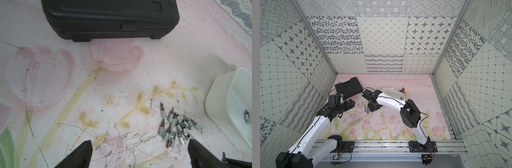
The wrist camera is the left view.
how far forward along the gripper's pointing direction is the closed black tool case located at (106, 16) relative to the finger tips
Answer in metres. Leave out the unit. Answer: 0.121
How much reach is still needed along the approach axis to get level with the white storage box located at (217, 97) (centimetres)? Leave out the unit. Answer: 16.4
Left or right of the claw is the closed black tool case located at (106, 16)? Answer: left
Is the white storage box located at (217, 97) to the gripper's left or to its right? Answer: right
